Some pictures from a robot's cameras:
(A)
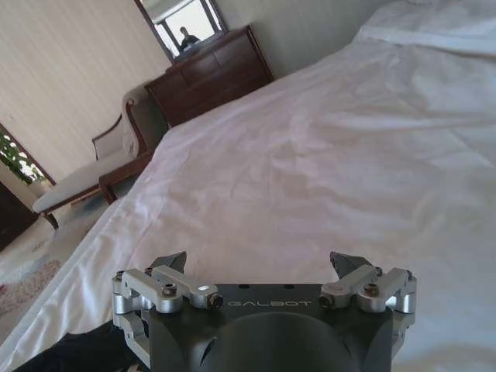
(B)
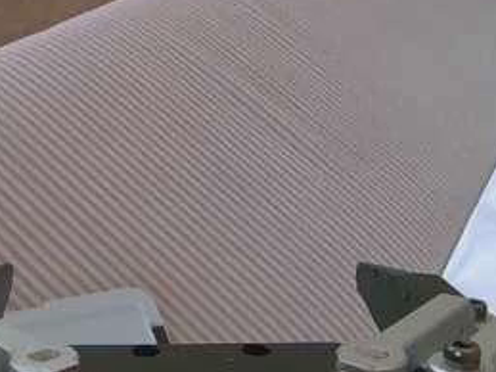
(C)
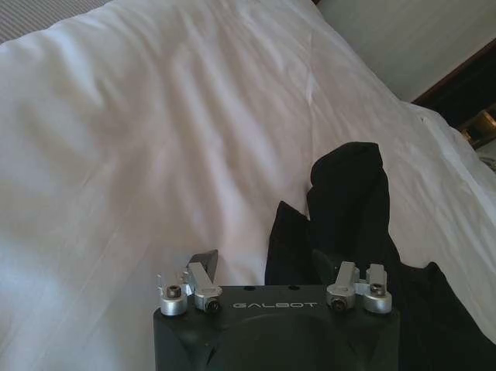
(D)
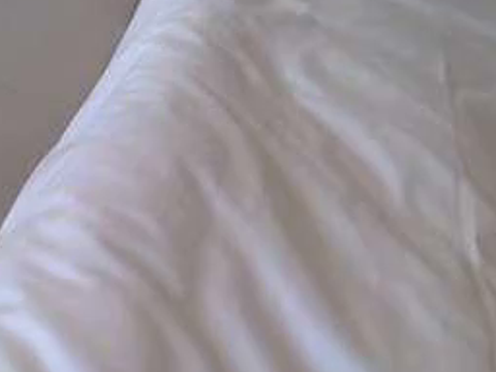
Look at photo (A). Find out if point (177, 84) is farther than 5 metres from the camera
no

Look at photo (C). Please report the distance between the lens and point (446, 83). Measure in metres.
That's 3.06 metres.

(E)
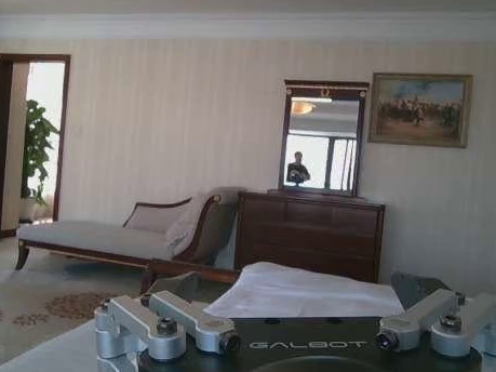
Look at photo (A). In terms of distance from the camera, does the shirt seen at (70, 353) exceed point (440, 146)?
no

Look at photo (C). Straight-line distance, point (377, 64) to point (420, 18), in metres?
0.51 metres or so.

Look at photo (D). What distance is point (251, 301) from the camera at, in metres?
0.46 metres from the camera.

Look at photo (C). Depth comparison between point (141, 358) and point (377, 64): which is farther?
My answer is point (377, 64).

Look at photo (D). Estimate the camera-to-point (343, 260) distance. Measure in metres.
Depth: 0.54 metres.

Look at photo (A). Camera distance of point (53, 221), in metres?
3.55 metres or so.

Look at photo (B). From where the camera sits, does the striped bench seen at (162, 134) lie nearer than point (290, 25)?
yes

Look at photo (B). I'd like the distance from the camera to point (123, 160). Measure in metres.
0.65 metres or so.

